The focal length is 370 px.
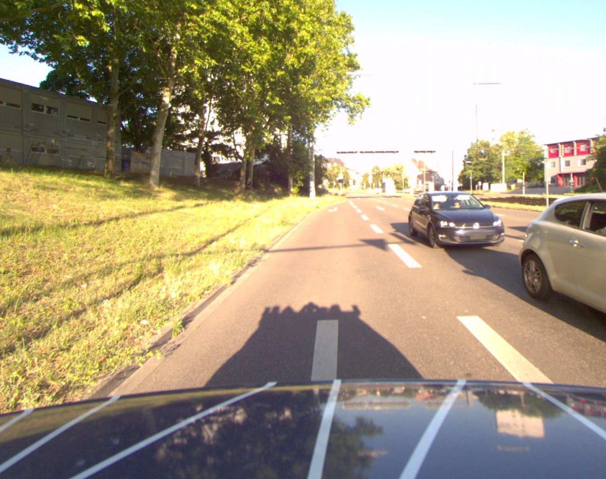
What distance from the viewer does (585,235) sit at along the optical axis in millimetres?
4385

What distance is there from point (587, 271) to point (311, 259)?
6265mm

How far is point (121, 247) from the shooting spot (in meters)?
9.04

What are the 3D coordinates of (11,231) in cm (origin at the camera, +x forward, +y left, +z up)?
(818, 589, 22)

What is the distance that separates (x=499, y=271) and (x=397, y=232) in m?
6.92

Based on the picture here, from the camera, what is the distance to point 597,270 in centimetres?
348

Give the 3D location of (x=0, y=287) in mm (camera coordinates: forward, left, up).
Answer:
(5785, 4225, -631)

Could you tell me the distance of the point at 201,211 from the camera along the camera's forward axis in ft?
58.0

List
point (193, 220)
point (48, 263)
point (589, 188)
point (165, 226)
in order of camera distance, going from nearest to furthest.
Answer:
1. point (48, 263)
2. point (165, 226)
3. point (193, 220)
4. point (589, 188)

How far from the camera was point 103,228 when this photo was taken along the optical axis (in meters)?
10.5

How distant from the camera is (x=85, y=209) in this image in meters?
12.4

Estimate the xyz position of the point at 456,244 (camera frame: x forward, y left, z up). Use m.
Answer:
(8.38, -3.62, -0.11)

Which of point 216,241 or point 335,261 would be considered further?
point 216,241

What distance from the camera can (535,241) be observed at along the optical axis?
4699 millimetres

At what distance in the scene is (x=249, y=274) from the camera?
804 cm

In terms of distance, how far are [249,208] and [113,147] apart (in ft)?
39.7

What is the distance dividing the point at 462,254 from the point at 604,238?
501 centimetres

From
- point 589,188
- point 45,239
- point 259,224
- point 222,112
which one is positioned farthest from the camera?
point 589,188

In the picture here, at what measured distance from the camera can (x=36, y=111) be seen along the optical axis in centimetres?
2945

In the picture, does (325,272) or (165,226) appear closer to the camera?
(325,272)

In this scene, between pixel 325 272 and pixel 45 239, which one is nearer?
pixel 325 272

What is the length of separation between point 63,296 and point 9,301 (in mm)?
645

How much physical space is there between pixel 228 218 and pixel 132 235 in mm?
6494
